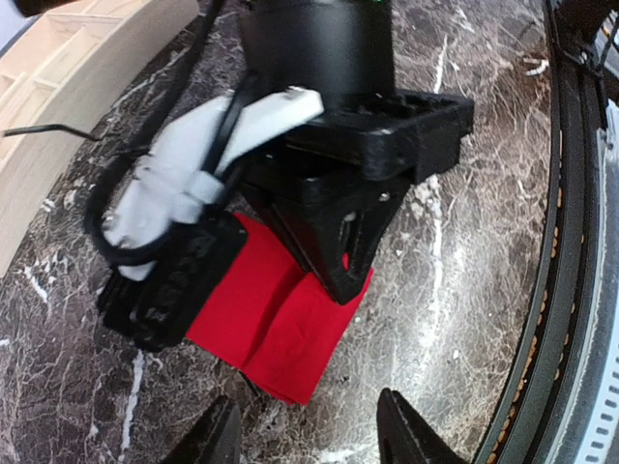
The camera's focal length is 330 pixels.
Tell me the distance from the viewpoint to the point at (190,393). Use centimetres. 16.9
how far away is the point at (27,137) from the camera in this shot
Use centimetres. 17.4
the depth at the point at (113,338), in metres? 0.179
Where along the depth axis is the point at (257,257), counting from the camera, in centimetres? 18.4
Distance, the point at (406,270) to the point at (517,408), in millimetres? 119
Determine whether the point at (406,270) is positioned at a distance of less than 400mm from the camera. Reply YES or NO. YES.
